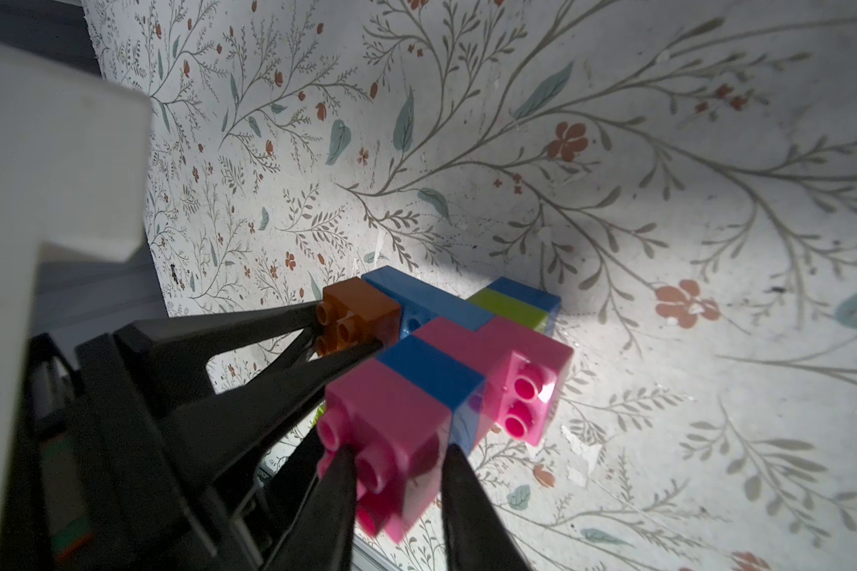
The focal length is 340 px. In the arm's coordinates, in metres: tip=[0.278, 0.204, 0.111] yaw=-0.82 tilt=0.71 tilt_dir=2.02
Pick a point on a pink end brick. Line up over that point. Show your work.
Pink end brick: at (384, 406)
Going straight down, the gripper lands at: (406, 461)
Error right in the picture ≈ -0.005 m
Error up in the picture ≈ 0.015 m
Picture right, in the arm's axes = (cos(yaw), sin(yaw)) = (cos(-0.82), sin(-0.82)) = (0.682, -0.731)
Picture up, in the arm's axes = (-sin(yaw), cos(yaw)) = (0.731, 0.682)
Move = error right × picture right + error up × picture up = -0.005 × (0.682, -0.731) + 0.015 × (0.731, 0.682) = (0.008, 0.014) m
Goal = tip + move = (0.278, 0.204) + (0.008, 0.014) = (0.286, 0.218) m
Length of the move = √(0.008² + 0.014²) = 0.016 m
Lined up before the move (within 0.02 m)? 0.016 < 0.02, so yes
